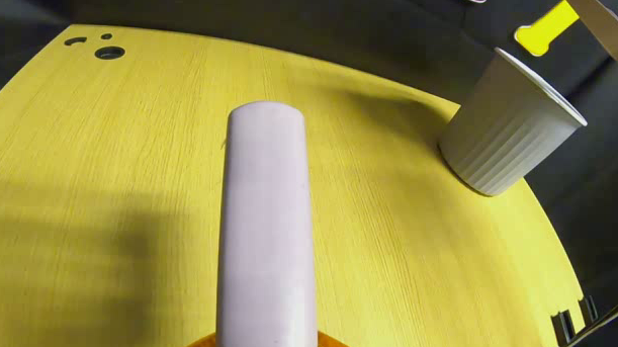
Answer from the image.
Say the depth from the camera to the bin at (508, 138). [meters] 0.451 meters.
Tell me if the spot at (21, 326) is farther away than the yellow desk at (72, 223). No.
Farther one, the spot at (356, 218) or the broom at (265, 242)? The spot at (356, 218), it's more distant.
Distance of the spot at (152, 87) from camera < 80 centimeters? Yes.
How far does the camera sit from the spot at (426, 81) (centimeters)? Roughly 71.8 centimeters from the viewpoint.
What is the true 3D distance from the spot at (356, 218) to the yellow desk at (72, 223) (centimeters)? 30.0 centimeters or so.
